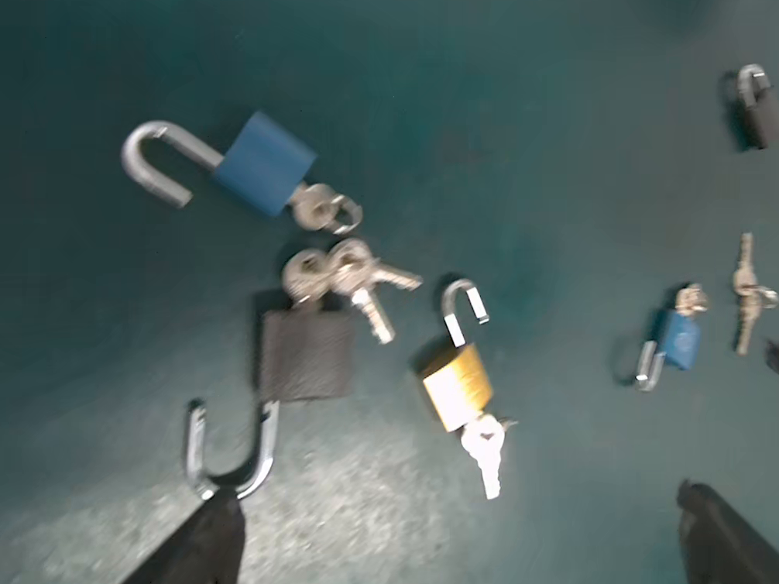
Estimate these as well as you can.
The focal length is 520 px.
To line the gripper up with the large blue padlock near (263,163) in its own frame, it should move 63 millimetres left and 26 millimetres up.
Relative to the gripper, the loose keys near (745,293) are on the right.
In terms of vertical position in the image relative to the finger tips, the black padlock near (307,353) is further up.
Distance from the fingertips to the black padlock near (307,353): 101 millimetres.
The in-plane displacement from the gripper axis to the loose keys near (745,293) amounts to 191 millimetres right and 103 millimetres down.
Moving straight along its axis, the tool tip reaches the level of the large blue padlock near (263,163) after 104 millimetres.
